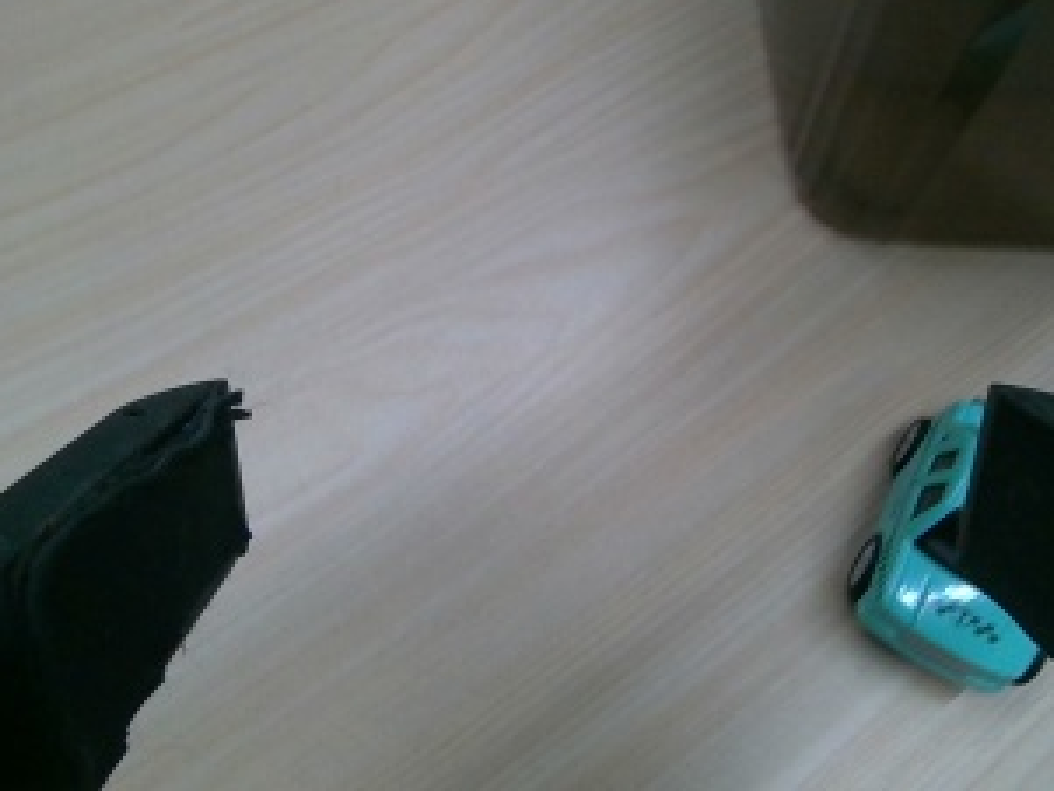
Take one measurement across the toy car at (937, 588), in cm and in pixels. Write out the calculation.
Actual size: about 6.1 cm
Edge pixels: (903, 439), (959, 685)
Size in the image = sqrt((959 - 903)^2 + (685 - 439)^2) = 252 px
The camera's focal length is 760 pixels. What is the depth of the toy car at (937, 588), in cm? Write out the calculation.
Distance from the camera = focal length * actual size / size in the image = 760 * 6.1 / 252 = 18.4 cm
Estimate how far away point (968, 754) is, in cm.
17.2
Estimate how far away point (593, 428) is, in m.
0.21
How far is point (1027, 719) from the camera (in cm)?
17.6
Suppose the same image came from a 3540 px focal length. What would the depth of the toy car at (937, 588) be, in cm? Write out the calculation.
Distance from the camera = focal length * actual size / size in the image = 3540 * 6.1 / 252 = 85.7 cm
